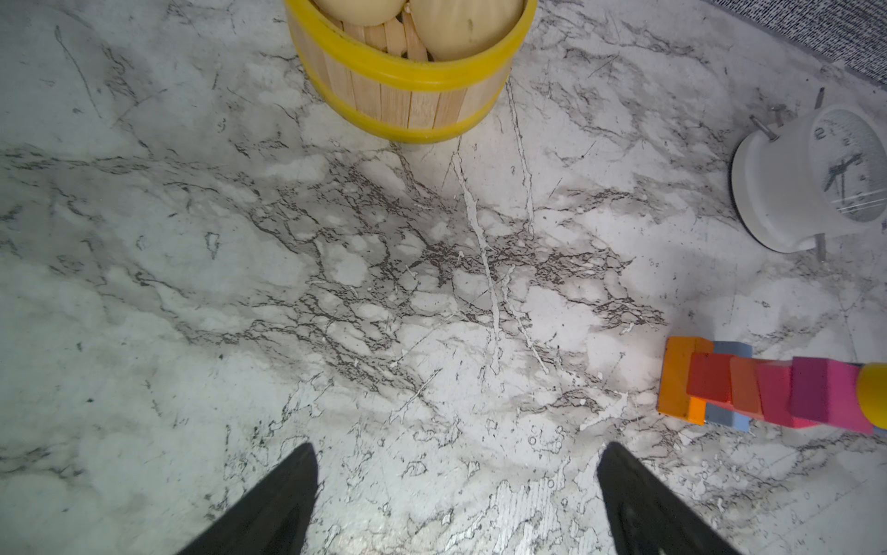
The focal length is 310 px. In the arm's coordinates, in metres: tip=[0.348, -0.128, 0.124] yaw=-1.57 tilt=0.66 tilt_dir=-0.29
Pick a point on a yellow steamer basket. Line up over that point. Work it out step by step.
Yellow steamer basket: at (408, 87)
Spot straight below the gripper: (414, 395)
Gap right in the picture ≈ -0.013 m
Gap up in the picture ≈ 0.169 m
Picture right, in the arm's axes = (cos(yaw), sin(yaw)) = (cos(-1.57), sin(-1.57)) = (0.001, -1.000)
Picture up, in the arm's axes = (-sin(yaw), cos(yaw)) = (1.000, 0.001)
Move = gap right × picture right + gap up × picture up = -0.013 × (0.001, -1.000) + 0.169 × (1.000, 0.001) = (0.169, 0.013) m
New position = tip + move = (0.348, -0.128) + (0.169, 0.013) = (0.517, -0.115) m
Distance to move = √(0.169² + 0.013²) = 0.169 m
Lined up before the move (within 0.02 m)? 0.169 ≥ 0.02, so no
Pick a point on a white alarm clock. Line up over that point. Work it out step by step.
White alarm clock: at (811, 177)
Spot straight below the gripper: (414, 395)
Gap right in the picture ≈ 0.300 m
Gap up in the picture ≈ 0.152 m
Picture right, in the arm's axes = (cos(yaw), sin(yaw)) = (cos(-1.57), sin(-1.57)) = (0.001, -1.000)
Picture up, in the arm's axes = (-sin(yaw), cos(yaw)) = (1.000, 0.001)
Move = gap right × picture right + gap up × picture up = 0.300 × (0.001, -1.000) + 0.152 × (1.000, 0.001) = (0.152, -0.300) m
New position = tip + move = (0.348, -0.128) + (0.152, -0.300) = (0.500, -0.428) m
Distance to move = √(0.152² + (-0.300)²) = 0.336 m
Lined up before the move (within 0.02 m)? 0.336 ≥ 0.02, so no
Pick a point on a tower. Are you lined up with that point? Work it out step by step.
Tower: at (768, 389)
Spot straight below the gripper: (414, 395)
Gap right in the picture ≈ 0.191 m
Gap up in the picture ≈ 0.009 m
Picture right, in the arm's axes = (cos(yaw), sin(yaw)) = (cos(-1.57), sin(-1.57)) = (0.001, -1.000)
Picture up, in the arm's axes = (-sin(yaw), cos(yaw)) = (1.000, 0.001)
Move = gap right × picture right + gap up × picture up = 0.191 × (0.001, -1.000) + 0.009 × (1.000, 0.001) = (0.009, -0.191) m
New position = tip + move = (0.348, -0.128) + (0.009, -0.191) = (0.357, -0.319) m
Distance to move = √(0.009² + (-0.191)²) = 0.191 m
Lined up (within 0.02 m)? 0.191 ≥ 0.02, so no
